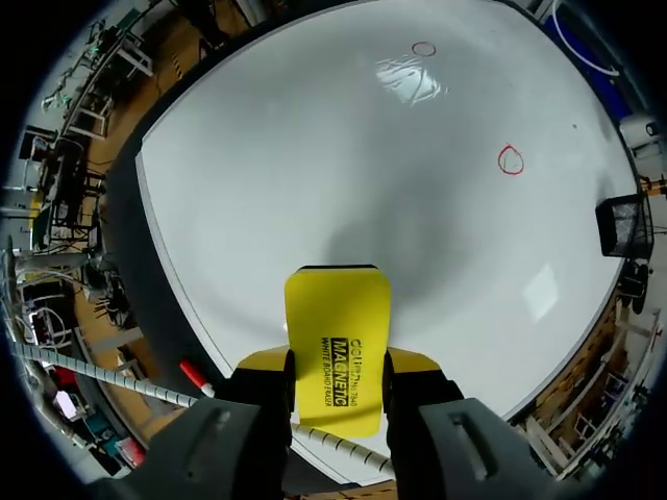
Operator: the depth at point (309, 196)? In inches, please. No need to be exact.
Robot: 7 in.
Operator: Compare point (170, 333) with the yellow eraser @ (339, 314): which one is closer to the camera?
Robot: The yellow eraser @ (339, 314).
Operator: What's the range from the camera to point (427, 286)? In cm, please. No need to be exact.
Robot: 16 cm.
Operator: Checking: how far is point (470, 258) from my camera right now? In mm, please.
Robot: 157 mm.
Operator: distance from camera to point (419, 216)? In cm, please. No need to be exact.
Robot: 16 cm.
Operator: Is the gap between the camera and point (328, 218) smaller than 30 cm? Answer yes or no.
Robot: Yes.
